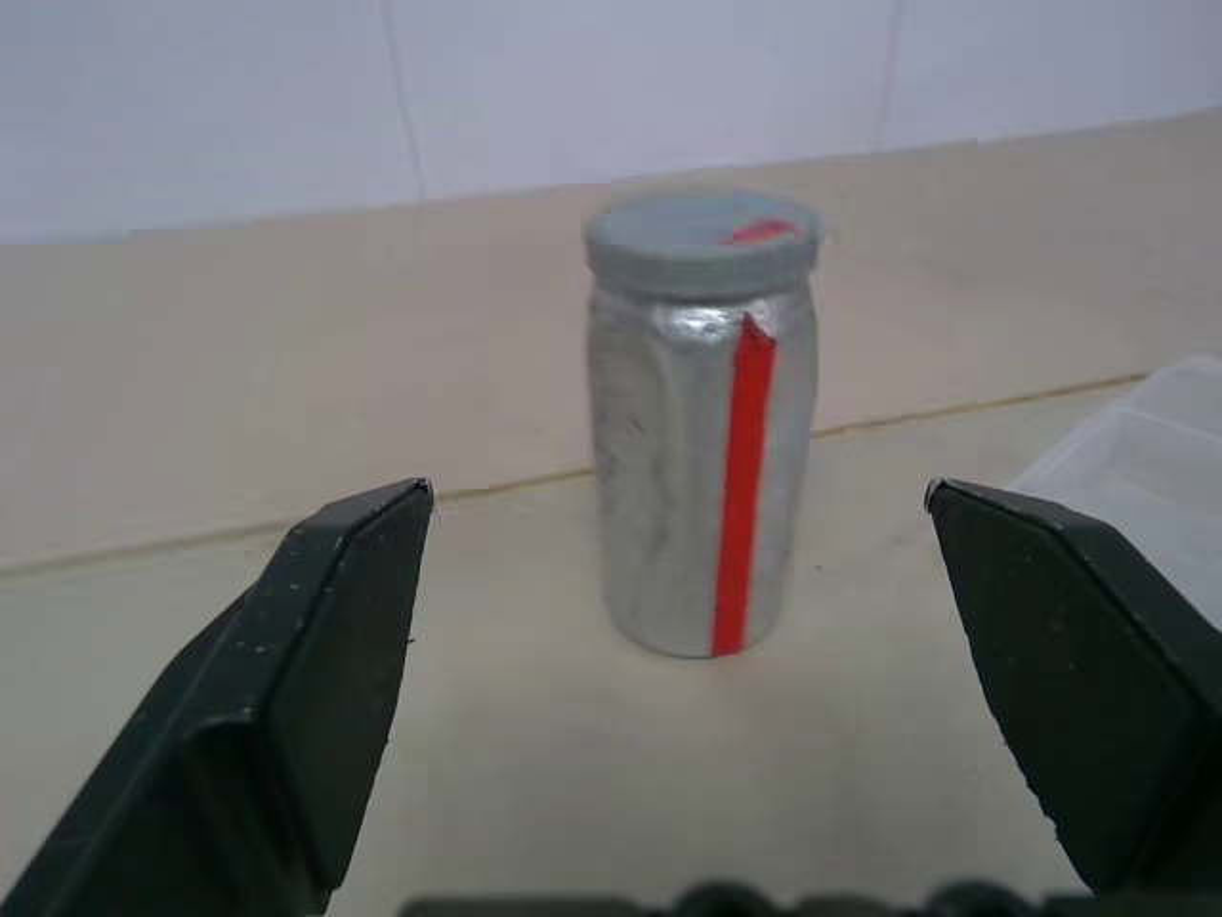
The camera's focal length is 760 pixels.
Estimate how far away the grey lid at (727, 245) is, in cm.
15.8
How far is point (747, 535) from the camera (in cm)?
18.4
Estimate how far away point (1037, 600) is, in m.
0.079
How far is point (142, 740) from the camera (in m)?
0.058
